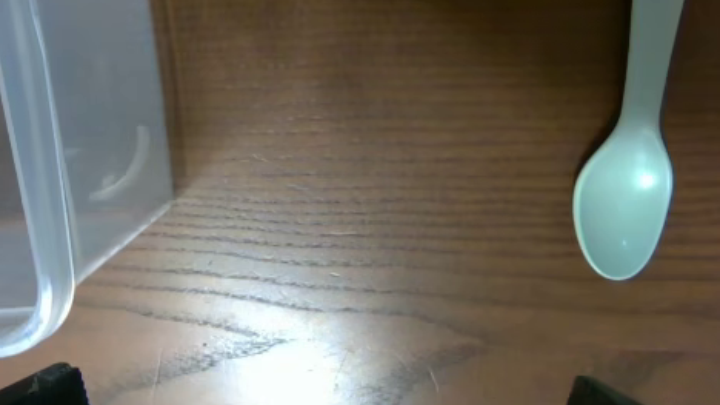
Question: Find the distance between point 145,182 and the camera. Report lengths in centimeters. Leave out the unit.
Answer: 19.4

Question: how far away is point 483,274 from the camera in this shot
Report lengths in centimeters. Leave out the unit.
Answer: 20.3

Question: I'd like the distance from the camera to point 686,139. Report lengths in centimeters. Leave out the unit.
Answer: 19.1

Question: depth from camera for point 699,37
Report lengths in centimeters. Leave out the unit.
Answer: 18.4

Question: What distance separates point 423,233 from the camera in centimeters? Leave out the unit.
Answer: 20.0

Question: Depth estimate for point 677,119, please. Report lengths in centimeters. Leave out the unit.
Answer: 19.0

